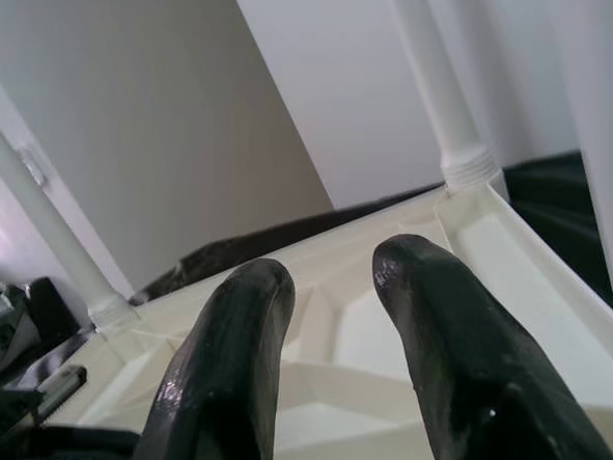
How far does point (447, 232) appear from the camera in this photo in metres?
0.354

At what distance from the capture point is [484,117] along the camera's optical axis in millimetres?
455

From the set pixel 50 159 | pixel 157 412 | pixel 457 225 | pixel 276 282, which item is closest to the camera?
pixel 157 412

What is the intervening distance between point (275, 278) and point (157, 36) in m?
0.912

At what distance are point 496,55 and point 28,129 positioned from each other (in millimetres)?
822

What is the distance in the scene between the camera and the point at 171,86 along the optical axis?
86.3 centimetres

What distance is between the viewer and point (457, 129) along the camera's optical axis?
18.69 inches

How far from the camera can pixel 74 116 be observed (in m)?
0.823

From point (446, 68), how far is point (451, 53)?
0.050ft

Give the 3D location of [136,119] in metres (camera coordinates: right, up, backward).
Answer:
(-0.347, 0.225, -0.851)

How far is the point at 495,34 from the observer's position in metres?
0.421

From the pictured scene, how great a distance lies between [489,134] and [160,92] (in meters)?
0.665

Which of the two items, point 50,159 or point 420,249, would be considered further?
point 50,159

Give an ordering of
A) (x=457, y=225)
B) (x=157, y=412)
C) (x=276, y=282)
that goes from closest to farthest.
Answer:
(x=157, y=412) → (x=276, y=282) → (x=457, y=225)

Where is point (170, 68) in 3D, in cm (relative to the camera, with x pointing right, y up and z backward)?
(-28.0, 33.3, -85.9)

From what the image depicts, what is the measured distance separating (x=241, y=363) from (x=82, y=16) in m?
0.975

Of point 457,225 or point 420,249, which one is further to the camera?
point 457,225

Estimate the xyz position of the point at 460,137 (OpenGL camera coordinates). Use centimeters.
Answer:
(17.3, 10.4, -47.7)

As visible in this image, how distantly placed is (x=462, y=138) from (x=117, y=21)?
0.727m

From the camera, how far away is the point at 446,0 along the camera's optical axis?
440mm

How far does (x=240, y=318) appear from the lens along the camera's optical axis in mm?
69

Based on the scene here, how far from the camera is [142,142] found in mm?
859

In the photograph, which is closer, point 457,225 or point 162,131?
point 457,225
